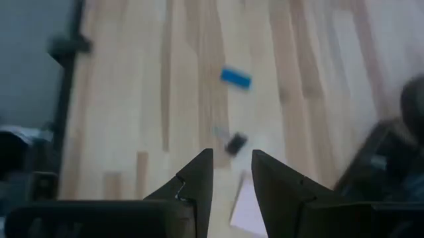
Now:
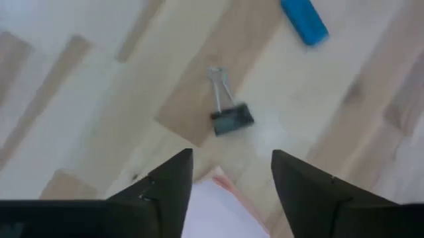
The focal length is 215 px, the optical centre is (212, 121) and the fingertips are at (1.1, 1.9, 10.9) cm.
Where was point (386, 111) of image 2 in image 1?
[303, 93]
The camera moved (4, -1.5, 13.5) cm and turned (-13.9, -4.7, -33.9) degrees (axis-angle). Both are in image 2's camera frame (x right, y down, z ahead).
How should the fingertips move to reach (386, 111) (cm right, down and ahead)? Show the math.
In image 1: (303, 93)
Lens distortion: too large to triangulate
Estimated depth ≈ 20.2 cm
Right of the camera ≈ 16.5 cm
Down from the camera ≈ -0.9 cm
From the fingertips = (right, down, depth) - fingertips = (16.5, -0.9, 20.2) - (1.1, 1.9, 10.9) = (15.4, -2.8, 9.3) cm
Between the fingers? no
